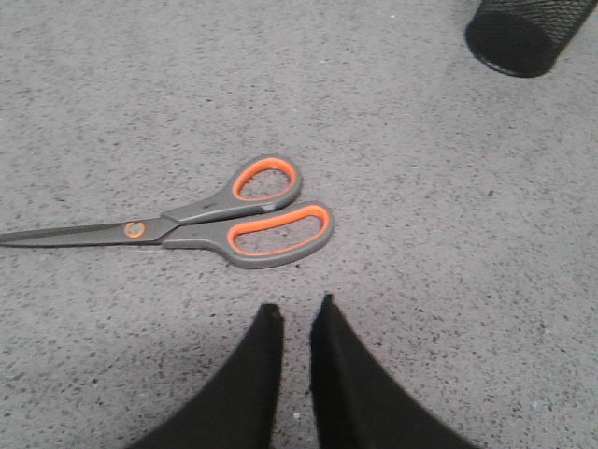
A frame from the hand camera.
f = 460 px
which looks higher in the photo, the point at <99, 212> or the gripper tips the point at <99, 212>
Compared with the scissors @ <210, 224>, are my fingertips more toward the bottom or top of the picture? bottom
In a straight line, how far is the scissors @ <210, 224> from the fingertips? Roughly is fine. 17 centimetres
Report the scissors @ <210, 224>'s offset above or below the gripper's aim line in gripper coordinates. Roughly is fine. 4 centimetres down
